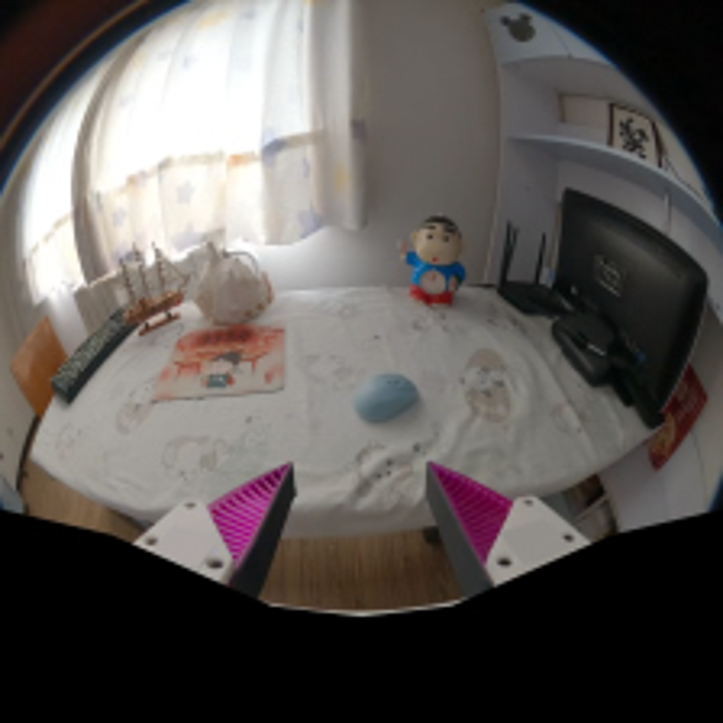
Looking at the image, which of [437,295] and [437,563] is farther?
[437,563]

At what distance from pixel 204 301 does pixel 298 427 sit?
1.302 ft

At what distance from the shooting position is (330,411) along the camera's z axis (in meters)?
0.417

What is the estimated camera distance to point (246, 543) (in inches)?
2.98

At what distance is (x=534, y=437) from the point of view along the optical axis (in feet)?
1.219

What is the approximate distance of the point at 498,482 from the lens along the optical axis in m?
0.320

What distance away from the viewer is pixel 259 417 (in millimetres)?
401

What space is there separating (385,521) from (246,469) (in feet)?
0.624

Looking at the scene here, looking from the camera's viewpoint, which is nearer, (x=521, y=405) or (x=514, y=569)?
(x=514, y=569)

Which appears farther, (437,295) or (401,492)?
(437,295)

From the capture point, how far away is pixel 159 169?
522mm

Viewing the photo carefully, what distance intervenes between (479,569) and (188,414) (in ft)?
1.499

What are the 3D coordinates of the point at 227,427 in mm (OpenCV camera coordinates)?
(-201, 101, 381)

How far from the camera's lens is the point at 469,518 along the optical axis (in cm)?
9.4

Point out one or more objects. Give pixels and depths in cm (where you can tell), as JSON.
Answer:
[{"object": "red-bordered booklet", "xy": [221, 363], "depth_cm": 49.3}, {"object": "blue cartoon figurine", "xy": [437, 259], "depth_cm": 57.9}, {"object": "small light-blue mouse", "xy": [388, 398], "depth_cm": 40.6}, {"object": "keyboard-like dark bar", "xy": [98, 350]}, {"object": "white table", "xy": [324, 437], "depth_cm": 38.1}, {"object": "black monitor", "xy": [627, 298]}]

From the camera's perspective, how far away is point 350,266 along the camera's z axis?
920mm

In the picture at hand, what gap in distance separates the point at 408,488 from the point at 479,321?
45.2 cm

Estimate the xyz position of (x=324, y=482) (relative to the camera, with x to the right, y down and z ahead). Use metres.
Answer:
(-0.047, 0.151, 0.326)
